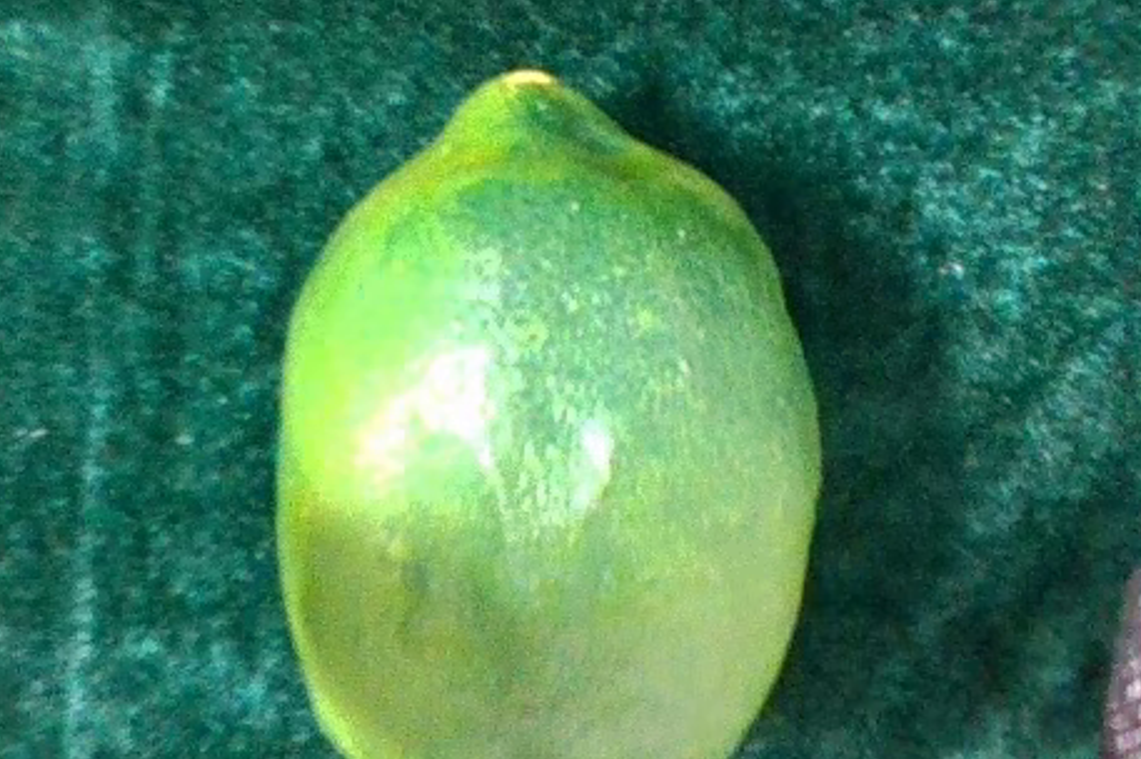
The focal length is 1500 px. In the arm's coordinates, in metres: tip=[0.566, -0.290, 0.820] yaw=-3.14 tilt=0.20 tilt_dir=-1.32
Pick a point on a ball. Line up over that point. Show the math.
Ball: pixel (548, 473)
Where the gripper would land: (540, 566)
Offset right in the image ≈ 0.001 m
Offset up in the image ≈ 0.009 m
Image right, in the arm's axes = (cos(yaw), sin(yaw)) = (cos(-3.14), sin(-3.14)) = (-1.000, -0.002)
Image up, in the arm's axes = (-sin(yaw), cos(yaw)) = (0.002, -1.000)
Move = offset right × image right + offset up × image up = 0.001 × (-1.000, -0.002) + 0.009 × (0.002, -1.000) = (-0.001, -0.009) m
Goal = tip + move = (0.566, -0.290) + (-0.001, -0.009) = (0.565, -0.299) m
Distance to move = √((-0.001)² + (-0.009)²) = 0.009 m
Lined up before the move (within 0.02 m)? 0.009 < 0.02, so yes
